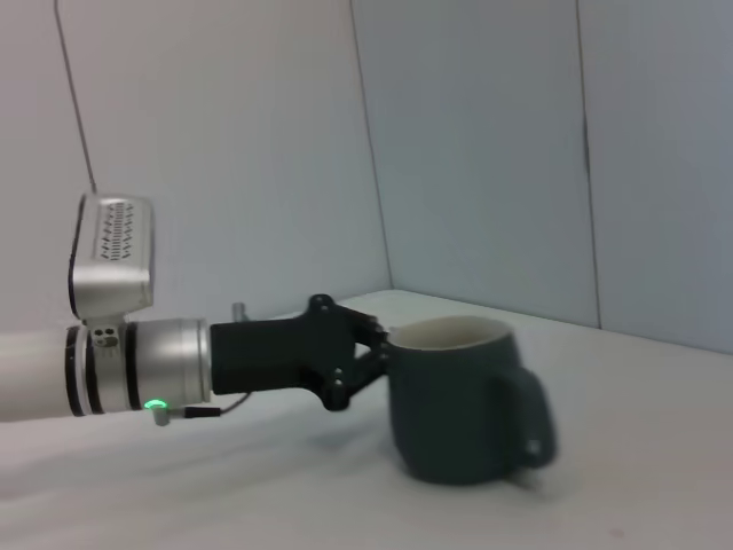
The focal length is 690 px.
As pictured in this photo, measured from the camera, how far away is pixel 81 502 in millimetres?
477

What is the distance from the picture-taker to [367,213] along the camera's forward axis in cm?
102.3

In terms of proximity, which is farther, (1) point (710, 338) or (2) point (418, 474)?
(1) point (710, 338)

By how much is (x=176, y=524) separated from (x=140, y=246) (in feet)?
0.57

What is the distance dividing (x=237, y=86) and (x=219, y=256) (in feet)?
0.73

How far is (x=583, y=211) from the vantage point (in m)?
0.69

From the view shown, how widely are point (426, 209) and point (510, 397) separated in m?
0.54

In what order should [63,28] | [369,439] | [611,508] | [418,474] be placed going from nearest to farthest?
1. [611,508]
2. [418,474]
3. [369,439]
4. [63,28]

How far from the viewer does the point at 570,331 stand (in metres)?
0.72

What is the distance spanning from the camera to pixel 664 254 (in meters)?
0.62

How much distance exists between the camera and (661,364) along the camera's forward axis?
1.943 feet

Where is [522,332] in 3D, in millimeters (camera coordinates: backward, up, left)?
(-736, -60, -157)

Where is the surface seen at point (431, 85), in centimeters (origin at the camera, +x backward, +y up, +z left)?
(-85.7, 23.6, -7.0)

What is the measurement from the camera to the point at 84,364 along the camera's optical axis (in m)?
0.43

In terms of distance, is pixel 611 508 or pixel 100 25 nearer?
pixel 611 508

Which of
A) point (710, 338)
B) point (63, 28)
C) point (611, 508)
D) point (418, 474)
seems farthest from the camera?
point (63, 28)

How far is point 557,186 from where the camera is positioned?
71.5cm

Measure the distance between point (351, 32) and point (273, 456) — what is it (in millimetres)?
666

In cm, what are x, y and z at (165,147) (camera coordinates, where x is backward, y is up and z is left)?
(-87.0, 16.2, 26.0)

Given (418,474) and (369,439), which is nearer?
(418,474)

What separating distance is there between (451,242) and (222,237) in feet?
0.99

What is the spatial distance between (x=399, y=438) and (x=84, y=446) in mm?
286

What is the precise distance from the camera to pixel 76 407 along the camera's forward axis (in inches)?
17.29
